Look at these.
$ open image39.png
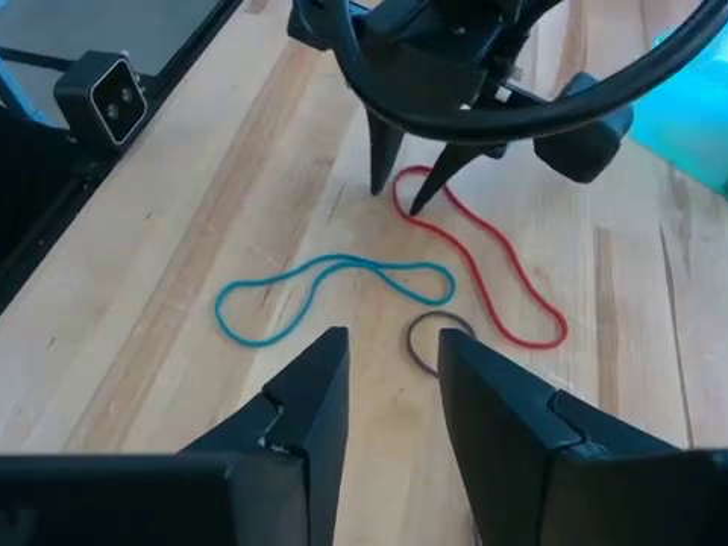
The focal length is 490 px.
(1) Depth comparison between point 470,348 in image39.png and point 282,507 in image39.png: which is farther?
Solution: point 470,348 in image39.png
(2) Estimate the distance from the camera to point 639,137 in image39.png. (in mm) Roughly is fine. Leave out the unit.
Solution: 366
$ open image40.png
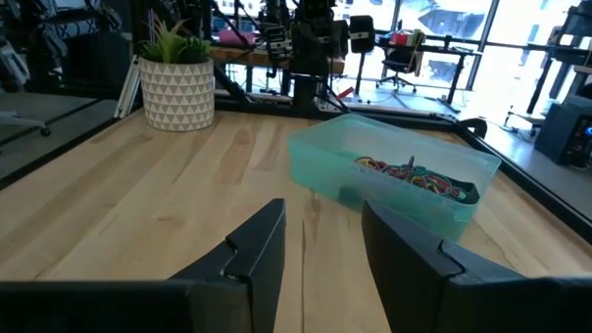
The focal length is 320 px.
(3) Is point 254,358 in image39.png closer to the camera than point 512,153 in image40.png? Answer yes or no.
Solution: Yes.
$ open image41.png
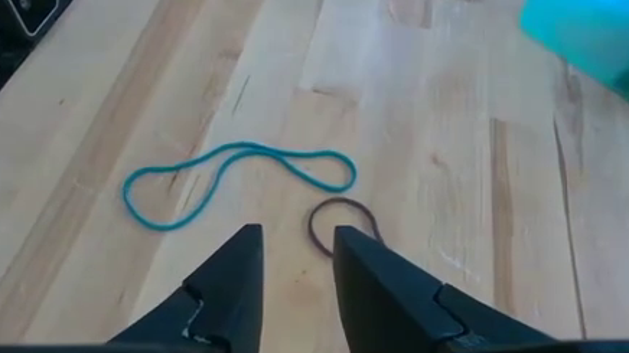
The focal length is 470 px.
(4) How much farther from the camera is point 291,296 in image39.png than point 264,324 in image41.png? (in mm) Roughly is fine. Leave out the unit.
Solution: 50
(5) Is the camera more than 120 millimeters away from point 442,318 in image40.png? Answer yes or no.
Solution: No.
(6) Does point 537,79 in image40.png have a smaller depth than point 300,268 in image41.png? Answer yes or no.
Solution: No.
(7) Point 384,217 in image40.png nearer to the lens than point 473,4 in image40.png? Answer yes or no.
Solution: Yes.
